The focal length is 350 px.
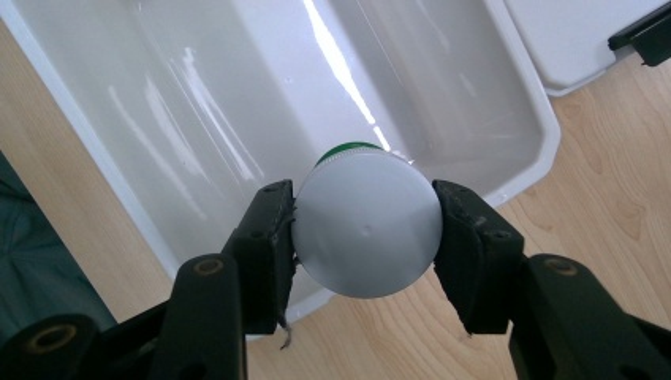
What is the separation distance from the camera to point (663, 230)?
0.947ft

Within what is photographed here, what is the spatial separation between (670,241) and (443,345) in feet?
0.692

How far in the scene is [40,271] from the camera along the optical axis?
36.2 cm

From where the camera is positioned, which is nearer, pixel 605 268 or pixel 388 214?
pixel 388 214

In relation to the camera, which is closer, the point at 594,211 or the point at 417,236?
the point at 417,236

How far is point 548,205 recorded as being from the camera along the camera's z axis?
0.282m

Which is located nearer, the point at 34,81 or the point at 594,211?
the point at 34,81

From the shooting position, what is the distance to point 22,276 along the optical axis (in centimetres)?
36.0

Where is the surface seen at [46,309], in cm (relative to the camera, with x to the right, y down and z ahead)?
(-30.6, 12.7, 36.3)

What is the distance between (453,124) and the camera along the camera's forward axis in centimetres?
25.1

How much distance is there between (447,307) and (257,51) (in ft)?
0.840

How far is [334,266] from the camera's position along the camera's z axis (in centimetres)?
9.3

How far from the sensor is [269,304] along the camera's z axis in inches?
3.02

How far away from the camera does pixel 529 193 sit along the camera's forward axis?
28.0 cm

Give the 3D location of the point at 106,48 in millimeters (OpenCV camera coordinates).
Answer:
(-169, -105, 253)

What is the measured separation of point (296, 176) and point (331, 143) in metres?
0.038

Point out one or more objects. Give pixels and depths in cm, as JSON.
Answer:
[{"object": "green cap", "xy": [366, 224], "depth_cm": 9.0}]

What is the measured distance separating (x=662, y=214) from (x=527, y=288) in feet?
1.061
